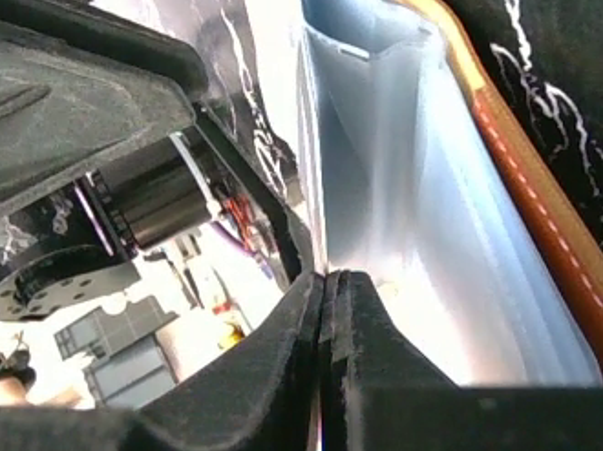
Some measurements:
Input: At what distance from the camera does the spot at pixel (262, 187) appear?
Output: about 36 cm
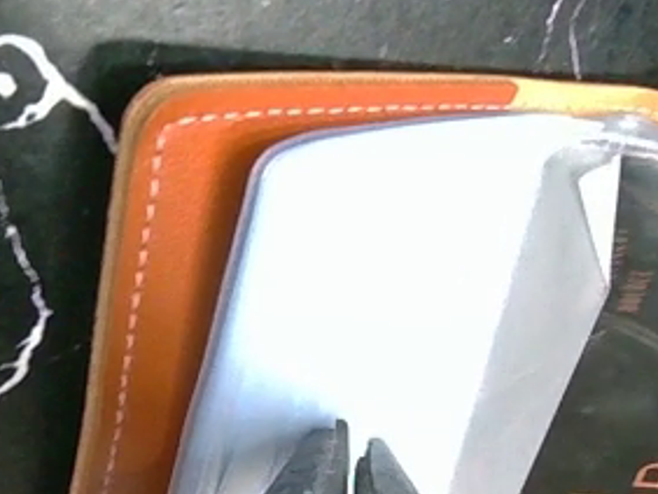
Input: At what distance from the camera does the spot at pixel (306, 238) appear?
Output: about 12 cm
